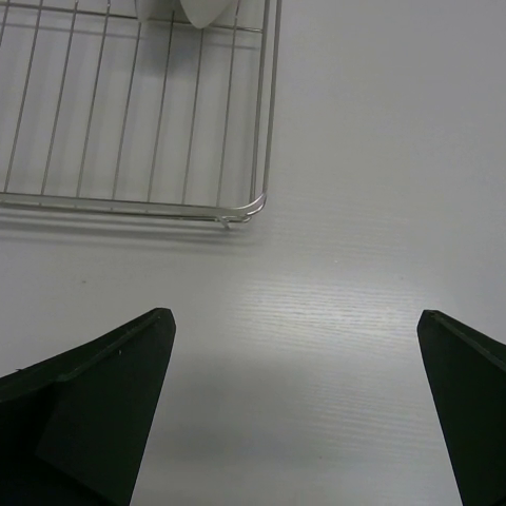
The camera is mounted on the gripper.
### Report fingertip-to-dish rack @ (92, 110) range. Answer in centimeters. Just the number.
35

